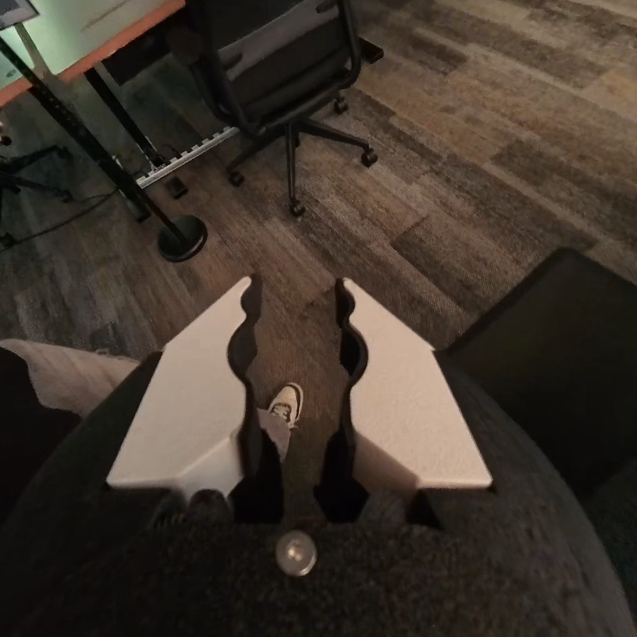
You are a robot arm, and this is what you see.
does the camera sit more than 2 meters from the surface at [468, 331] no
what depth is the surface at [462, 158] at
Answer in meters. 1.437 meters
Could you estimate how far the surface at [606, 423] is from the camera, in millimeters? 990 millimeters
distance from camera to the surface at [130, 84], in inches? 85.1 inches
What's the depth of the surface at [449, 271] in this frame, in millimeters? 1257 millimeters
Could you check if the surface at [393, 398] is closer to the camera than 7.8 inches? yes
